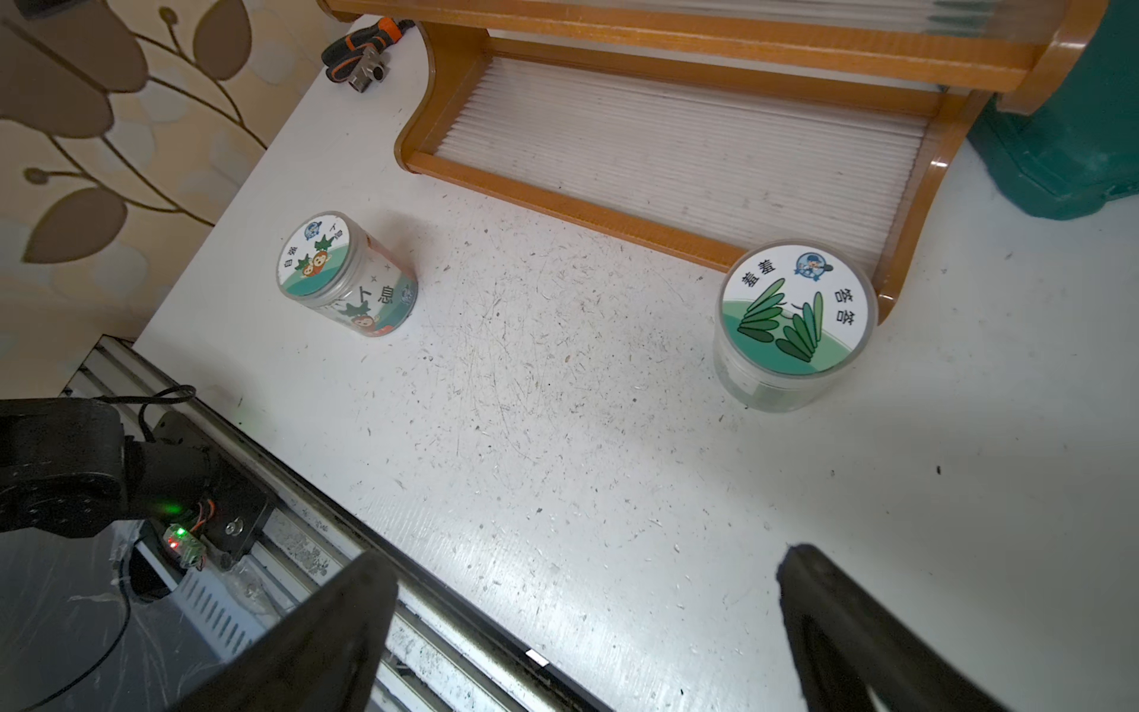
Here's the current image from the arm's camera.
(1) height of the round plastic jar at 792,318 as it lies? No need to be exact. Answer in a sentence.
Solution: It stands 87 mm high.
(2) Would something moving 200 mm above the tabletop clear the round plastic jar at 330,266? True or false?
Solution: True
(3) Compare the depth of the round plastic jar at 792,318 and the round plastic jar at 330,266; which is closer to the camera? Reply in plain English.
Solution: The round plastic jar at 792,318, by the look of it.
